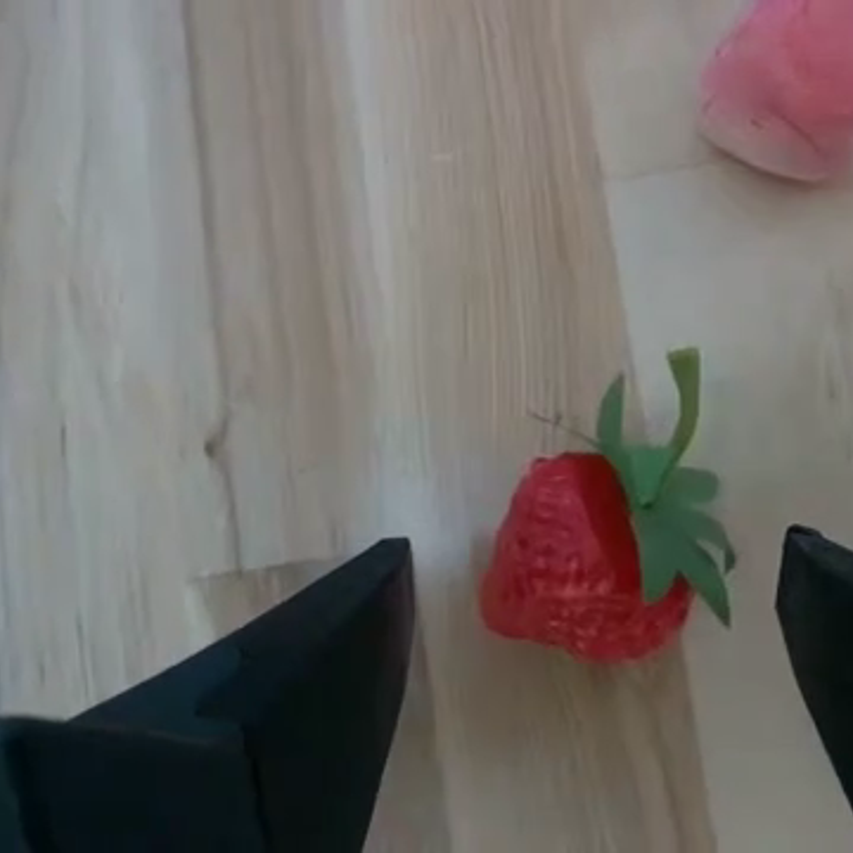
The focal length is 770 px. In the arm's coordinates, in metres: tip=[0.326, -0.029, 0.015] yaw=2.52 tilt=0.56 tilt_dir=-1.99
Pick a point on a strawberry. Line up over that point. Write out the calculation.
Strawberry: at (598, 550)
Spot straight below the gripper: (590, 568)
Offset right in the image: about 0.002 m
Offset up in the image: about 0.003 m
Image right, in the arm's axes = (cos(yaw), sin(yaw)) = (cos(2.52), sin(2.52)) = (-0.813, 0.582)
Image up, in the arm's axes = (-sin(yaw), cos(yaw)) = (-0.582, -0.813)
Move = offset right * image right + offset up * image up = 0.002 * (-0.813, 0.582) + 0.003 * (-0.582, -0.813) = (-0.003, -0.001) m
Target = tip + move = (0.326, -0.029) + (-0.003, -0.001) = (0.323, -0.030) m
Length of the move = sqrt((-0.003)^2 + (-0.001)^2) = 0.003 m
Lined up before moving (within 0.02 m)? 0.003 < 0.02, so yes
